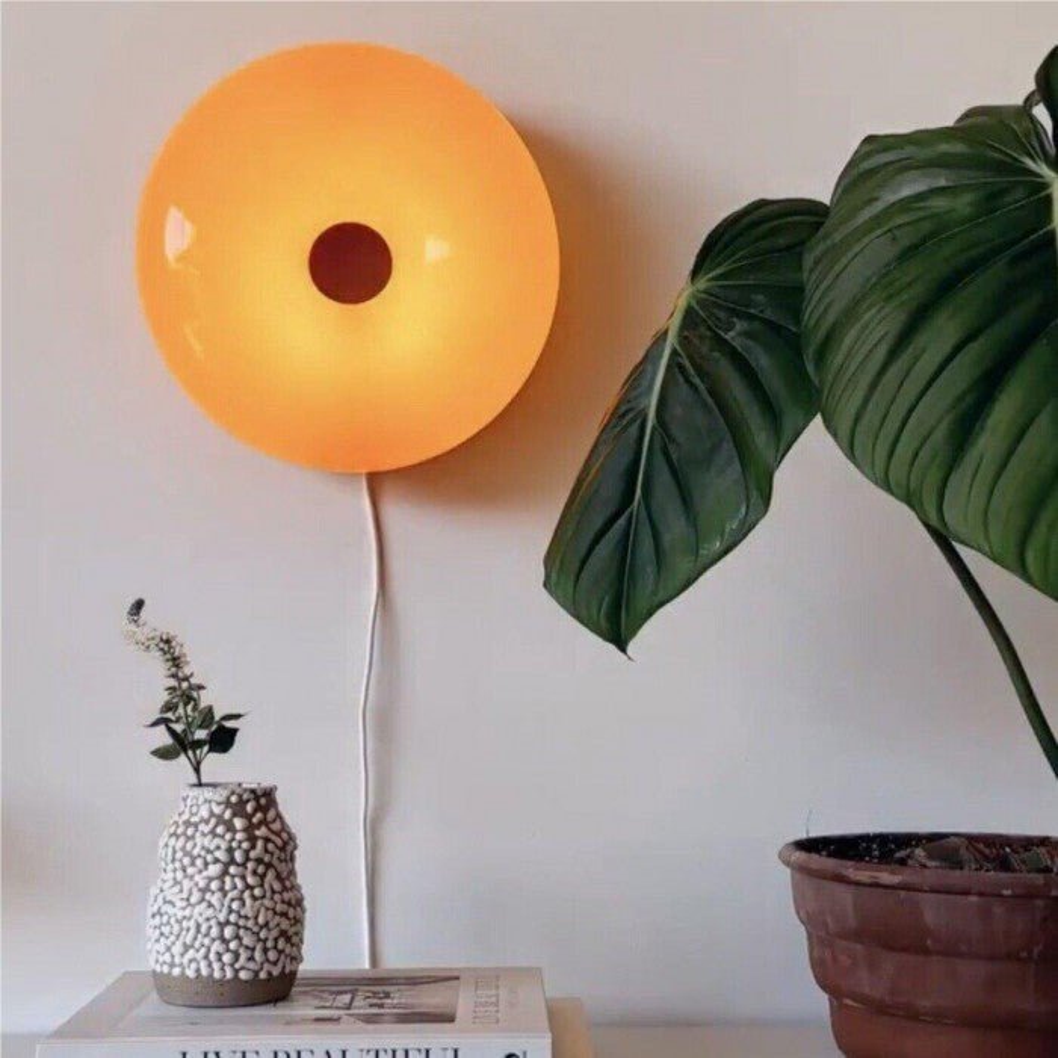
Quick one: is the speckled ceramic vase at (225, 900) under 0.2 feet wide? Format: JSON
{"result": false}
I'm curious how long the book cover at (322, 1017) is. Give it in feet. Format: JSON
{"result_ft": 1.0}
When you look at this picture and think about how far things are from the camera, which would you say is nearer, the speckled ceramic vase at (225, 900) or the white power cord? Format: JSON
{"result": "speckled ceramic vase"}
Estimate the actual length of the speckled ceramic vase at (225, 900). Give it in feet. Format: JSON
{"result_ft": 0.4}
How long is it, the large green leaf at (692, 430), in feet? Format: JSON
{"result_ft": 0.9}
